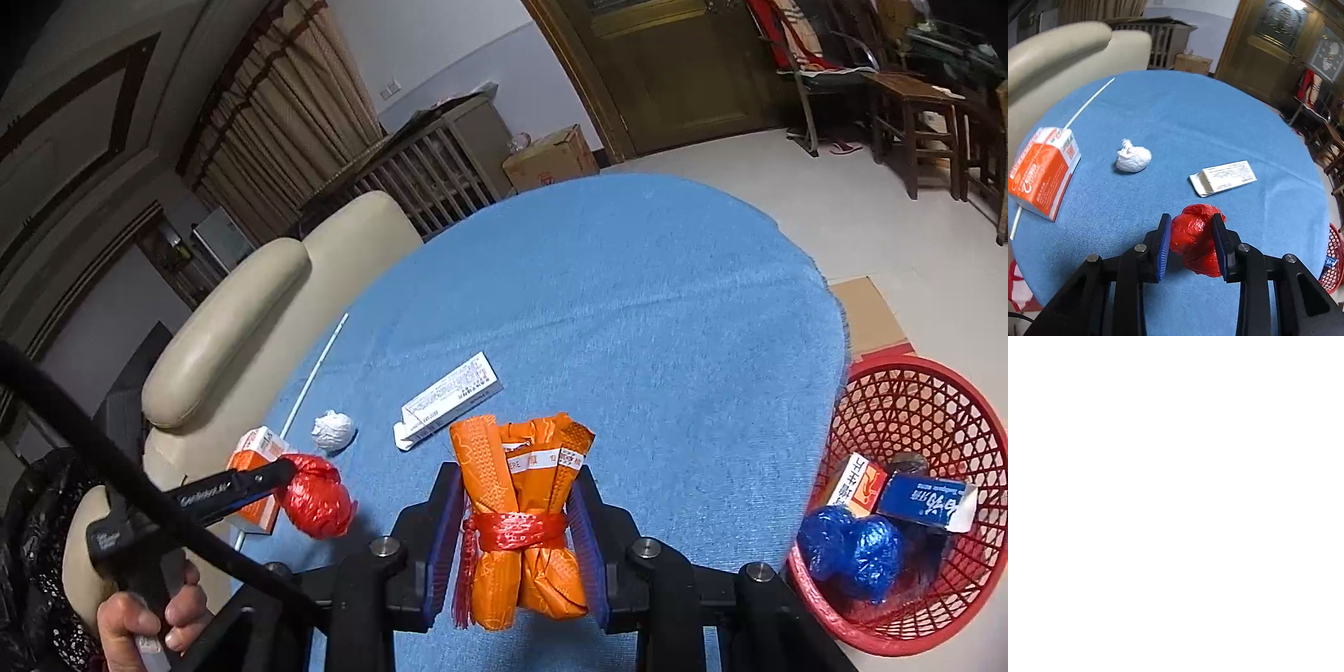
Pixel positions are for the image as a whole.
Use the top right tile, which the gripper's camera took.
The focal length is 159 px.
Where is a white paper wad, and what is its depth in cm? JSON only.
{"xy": [1133, 159], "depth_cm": 22.8}
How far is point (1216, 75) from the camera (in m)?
2.195
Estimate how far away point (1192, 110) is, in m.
0.386
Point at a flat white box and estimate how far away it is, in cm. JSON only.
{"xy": [1223, 177], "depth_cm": 25.1}
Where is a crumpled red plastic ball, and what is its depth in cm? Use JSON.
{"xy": [1198, 243], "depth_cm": 11.0}
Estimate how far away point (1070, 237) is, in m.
0.162
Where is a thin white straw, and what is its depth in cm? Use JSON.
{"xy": [1085, 104], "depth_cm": 32.1}
